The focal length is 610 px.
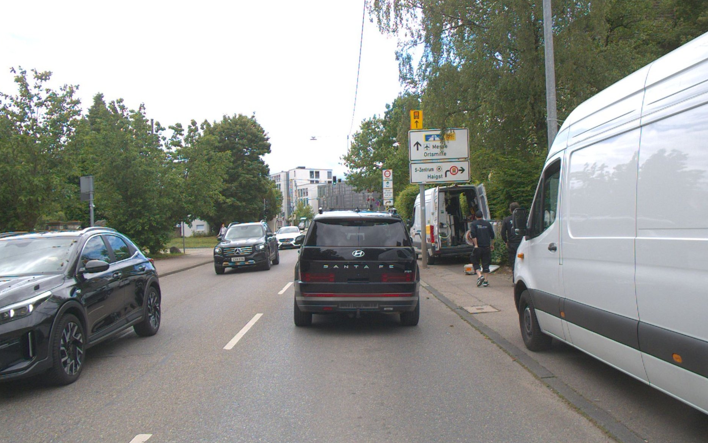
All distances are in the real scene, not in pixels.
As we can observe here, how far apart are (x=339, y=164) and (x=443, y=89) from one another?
3692 cm

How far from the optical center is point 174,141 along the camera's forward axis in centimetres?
2996

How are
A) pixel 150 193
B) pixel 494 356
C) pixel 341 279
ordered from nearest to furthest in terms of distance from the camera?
pixel 494 356 < pixel 341 279 < pixel 150 193

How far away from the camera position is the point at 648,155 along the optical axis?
14.3 ft

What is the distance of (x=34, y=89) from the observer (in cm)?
1874

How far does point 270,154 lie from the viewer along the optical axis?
2317 inches

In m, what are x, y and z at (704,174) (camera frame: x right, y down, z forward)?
(2.10, -0.27, 3.65)

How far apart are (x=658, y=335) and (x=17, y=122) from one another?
1878 cm

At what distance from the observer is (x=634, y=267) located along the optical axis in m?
4.53

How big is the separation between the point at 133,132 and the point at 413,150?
1440 centimetres

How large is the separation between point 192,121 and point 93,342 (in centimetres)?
2642

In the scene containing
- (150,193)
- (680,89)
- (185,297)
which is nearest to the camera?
(680,89)

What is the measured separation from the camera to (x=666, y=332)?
4126mm

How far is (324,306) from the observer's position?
27.4ft

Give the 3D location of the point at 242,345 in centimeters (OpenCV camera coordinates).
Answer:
(-141, 149, 777)

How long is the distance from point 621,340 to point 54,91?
19.0 metres

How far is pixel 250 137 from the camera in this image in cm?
5621

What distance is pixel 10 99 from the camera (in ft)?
66.2

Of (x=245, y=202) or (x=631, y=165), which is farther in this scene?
(x=245, y=202)

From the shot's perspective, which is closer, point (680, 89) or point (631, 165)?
point (680, 89)

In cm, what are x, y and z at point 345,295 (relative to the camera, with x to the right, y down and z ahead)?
(-11, 95, 829)

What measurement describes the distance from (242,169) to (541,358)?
2196 inches

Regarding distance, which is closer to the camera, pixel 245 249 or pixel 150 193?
pixel 245 249
